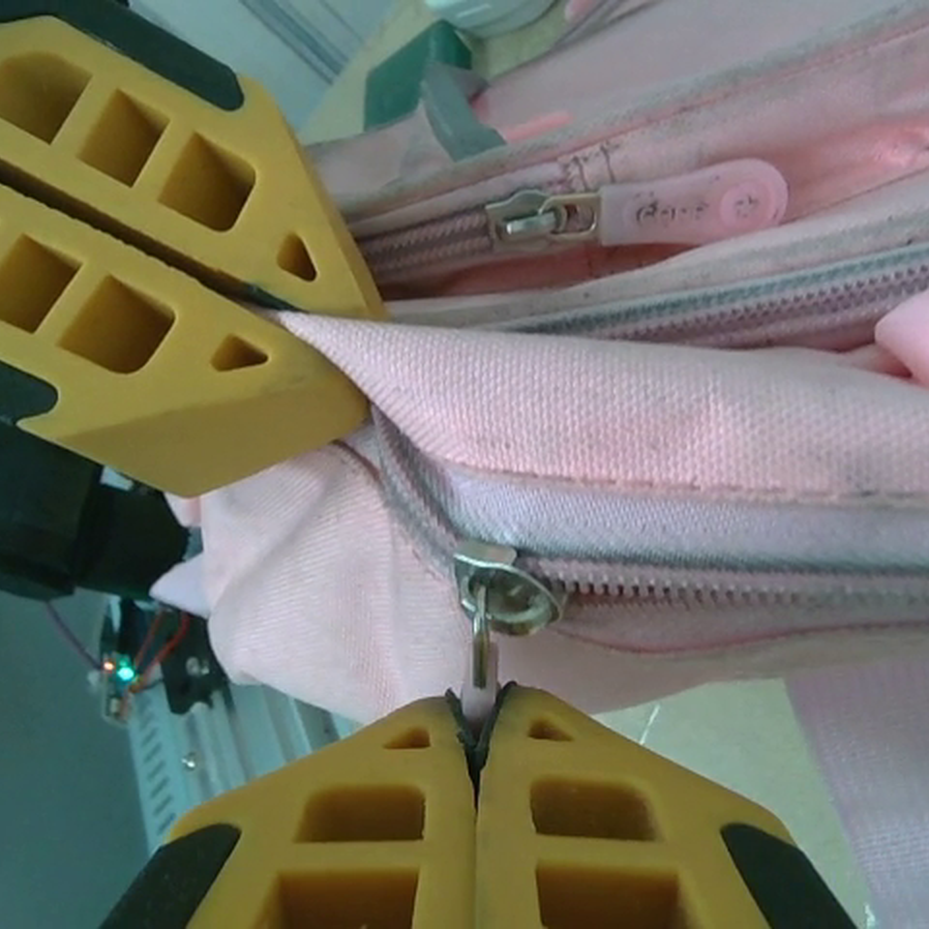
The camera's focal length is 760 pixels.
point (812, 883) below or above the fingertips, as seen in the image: below
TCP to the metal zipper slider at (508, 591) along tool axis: 6 mm
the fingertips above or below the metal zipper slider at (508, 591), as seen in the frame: below
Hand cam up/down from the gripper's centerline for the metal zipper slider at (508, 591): up
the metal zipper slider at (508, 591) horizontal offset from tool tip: right 3 mm
